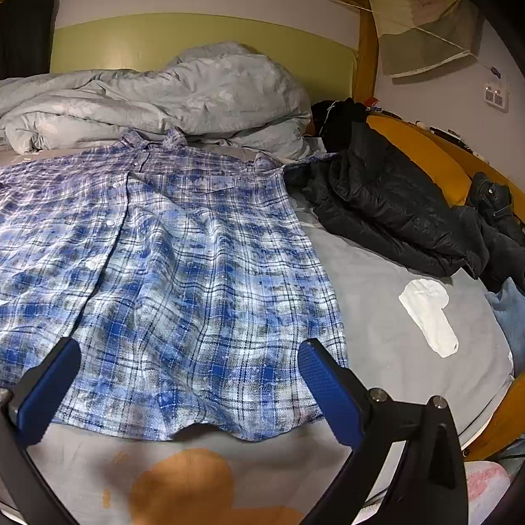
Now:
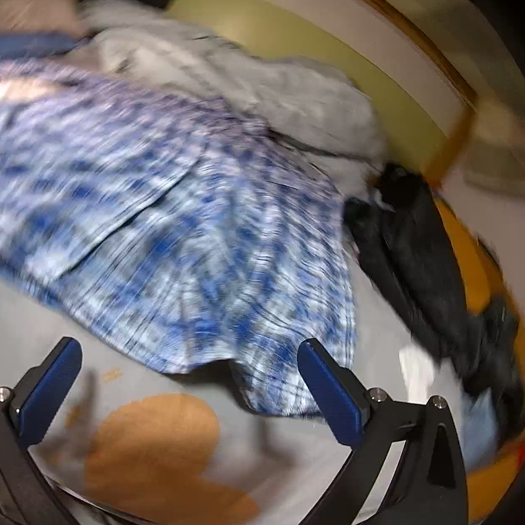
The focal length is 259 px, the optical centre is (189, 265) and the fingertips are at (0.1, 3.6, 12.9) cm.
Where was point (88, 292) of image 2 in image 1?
[71, 399]
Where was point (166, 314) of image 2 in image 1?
[142, 390]
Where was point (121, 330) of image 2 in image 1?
[110, 420]
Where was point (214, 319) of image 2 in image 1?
[172, 389]
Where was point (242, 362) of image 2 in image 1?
[208, 420]
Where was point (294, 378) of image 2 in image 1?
[285, 393]
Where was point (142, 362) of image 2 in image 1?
[138, 438]
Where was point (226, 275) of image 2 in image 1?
[180, 330]
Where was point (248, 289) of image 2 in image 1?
[209, 330]
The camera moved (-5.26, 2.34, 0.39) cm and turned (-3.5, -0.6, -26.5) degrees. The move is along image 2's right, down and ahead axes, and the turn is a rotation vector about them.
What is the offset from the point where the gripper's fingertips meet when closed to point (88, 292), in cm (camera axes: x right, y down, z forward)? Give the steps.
In image 1: (71, 399)
Lens distortion: too large to triangulate
Estimated depth ≈ 15.6 cm
Right of the camera ≈ -6.5 cm
Down from the camera ≈ 1.7 cm
Offset = (right, down, depth) − fingertips = (-6.5, 1.7, 15.6) − (0.1, 3.6, 12.9) = (-6.6, -1.9, 2.7) cm
Between the fingers? no
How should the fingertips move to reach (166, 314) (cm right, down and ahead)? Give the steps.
In image 1: (142, 390)
Lens distortion: too large to triangulate
Estimated depth ≈ 16.7 cm
Right of the camera = (x − centre x) × depth ÷ focal length = (166 − 189) × 16.7 ÷ 259 = -1.5 cm
Down from the camera = (y − centre y) × depth ÷ focal length = (314 − 265) × 16.7 ÷ 259 = 3.2 cm
Offset = (right, down, depth) − fingertips = (-1.5, 3.2, 16.7) − (0.1, 3.6, 12.9) = (-1.6, -0.4, 3.8) cm
Between the fingers? no
